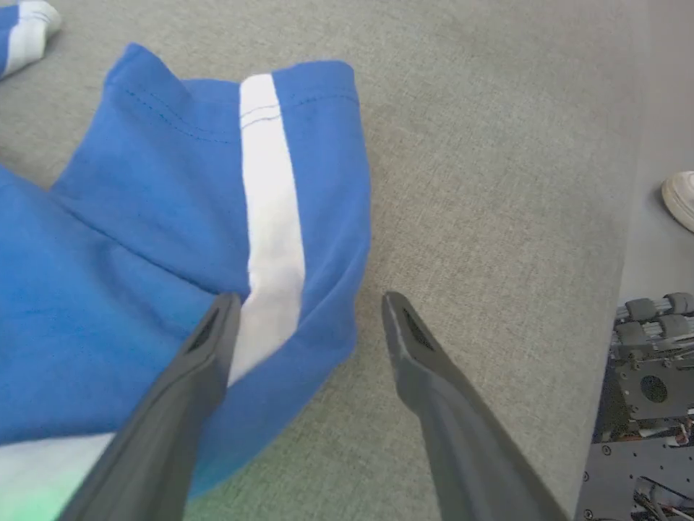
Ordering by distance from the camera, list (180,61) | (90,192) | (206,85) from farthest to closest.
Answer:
(180,61) → (206,85) → (90,192)

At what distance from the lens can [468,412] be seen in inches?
2.57

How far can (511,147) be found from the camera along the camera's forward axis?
0.181 metres

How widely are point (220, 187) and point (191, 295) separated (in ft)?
0.155

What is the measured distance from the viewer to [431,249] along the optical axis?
0.508ft

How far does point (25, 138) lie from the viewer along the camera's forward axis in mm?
155

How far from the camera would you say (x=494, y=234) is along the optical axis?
6.34 inches

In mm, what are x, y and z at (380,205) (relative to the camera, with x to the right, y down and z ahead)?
(14, -24, 160)

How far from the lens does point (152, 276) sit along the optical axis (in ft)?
0.387

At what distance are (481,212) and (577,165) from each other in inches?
2.44

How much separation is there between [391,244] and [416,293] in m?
0.023

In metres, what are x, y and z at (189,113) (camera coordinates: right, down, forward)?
(-0.068, -0.063, 0.148)

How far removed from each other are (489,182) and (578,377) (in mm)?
89

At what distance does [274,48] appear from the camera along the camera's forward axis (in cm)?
19.7

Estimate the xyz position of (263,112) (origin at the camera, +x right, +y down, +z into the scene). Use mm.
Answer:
(-36, -63, 150)

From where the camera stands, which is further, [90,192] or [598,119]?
[598,119]

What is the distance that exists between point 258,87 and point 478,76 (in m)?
0.126

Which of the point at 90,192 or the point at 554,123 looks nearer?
the point at 90,192

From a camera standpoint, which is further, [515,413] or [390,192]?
[390,192]

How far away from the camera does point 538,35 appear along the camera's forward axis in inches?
8.97

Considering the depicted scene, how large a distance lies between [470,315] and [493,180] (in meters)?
0.068

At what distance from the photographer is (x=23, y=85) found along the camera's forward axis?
170 millimetres

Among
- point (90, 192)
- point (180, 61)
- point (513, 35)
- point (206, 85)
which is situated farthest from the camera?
point (513, 35)
